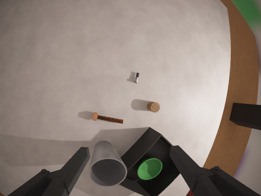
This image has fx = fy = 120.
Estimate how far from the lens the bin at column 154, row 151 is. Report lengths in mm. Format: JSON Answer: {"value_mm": 352}
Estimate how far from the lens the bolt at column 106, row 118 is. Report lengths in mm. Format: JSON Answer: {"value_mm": 298}
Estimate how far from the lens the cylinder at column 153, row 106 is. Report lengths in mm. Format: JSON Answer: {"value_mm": 316}
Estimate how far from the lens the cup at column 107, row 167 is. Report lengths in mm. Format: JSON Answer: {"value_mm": 264}
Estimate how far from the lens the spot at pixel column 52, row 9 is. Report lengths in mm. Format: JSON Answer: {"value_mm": 246}
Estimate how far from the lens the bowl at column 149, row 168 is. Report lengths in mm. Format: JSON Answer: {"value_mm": 346}
